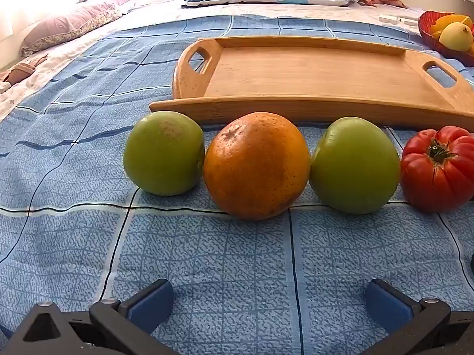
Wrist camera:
more remote of the wooden tray and the green fruit located at (355, 163):
The wooden tray.
the orange located at (256, 170) measured width:
0.060 m.
